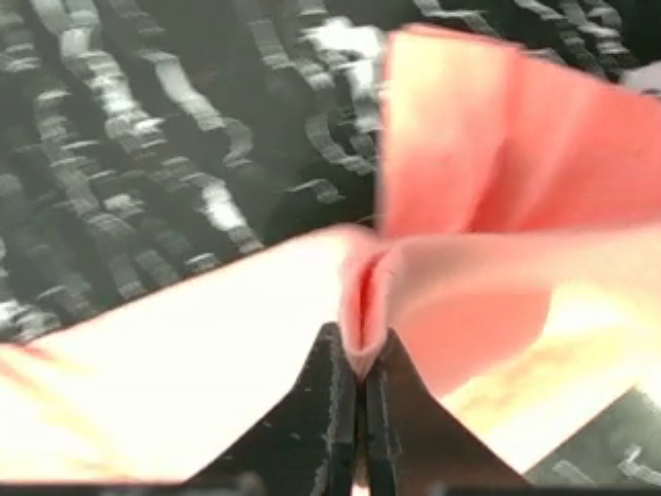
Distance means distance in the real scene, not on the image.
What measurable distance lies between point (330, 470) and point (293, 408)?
0.061ft

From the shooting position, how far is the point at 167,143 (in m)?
0.47

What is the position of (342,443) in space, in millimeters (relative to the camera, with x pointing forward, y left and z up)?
(94, -2, -23)

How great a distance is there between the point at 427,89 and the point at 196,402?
253 millimetres

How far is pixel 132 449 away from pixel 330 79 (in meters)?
0.30

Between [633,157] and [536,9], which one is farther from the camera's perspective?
[536,9]

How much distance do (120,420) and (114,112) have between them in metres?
0.21

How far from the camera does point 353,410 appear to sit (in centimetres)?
10.6

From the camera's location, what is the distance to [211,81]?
0.44m

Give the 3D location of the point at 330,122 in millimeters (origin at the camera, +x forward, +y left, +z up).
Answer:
(403, 0, 63)

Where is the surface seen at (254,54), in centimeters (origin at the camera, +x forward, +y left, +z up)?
(41.8, 3.9, 10.0)

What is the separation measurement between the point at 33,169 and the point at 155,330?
139 mm

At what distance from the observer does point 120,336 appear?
1.741 ft

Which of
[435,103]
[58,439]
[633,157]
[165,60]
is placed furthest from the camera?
[58,439]

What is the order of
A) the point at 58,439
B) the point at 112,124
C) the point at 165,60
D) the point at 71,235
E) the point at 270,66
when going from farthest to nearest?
the point at 58,439
the point at 71,235
the point at 112,124
the point at 165,60
the point at 270,66

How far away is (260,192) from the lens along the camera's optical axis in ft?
1.44

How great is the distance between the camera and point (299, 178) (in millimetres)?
422

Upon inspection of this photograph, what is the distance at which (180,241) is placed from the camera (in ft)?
1.59

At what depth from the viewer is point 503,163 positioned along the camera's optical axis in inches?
13.55

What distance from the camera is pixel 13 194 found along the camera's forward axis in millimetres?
562

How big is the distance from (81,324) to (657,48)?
40.7cm

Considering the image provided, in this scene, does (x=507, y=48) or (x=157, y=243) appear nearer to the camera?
(x=507, y=48)

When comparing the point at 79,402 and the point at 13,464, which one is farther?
the point at 13,464
